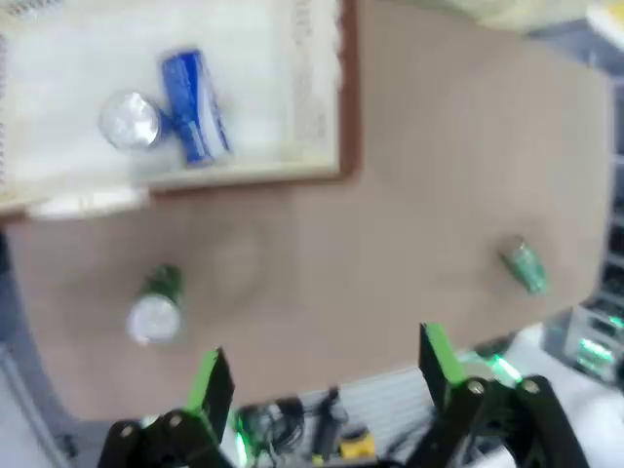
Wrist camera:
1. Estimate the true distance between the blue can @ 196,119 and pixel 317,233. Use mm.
~217 millimetres.
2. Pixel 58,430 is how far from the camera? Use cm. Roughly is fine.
~129 centimetres.
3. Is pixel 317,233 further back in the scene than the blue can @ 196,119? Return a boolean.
True
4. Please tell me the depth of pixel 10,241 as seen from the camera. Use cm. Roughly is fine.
~35 centimetres.
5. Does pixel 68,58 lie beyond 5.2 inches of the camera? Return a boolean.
True
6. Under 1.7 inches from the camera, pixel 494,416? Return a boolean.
False
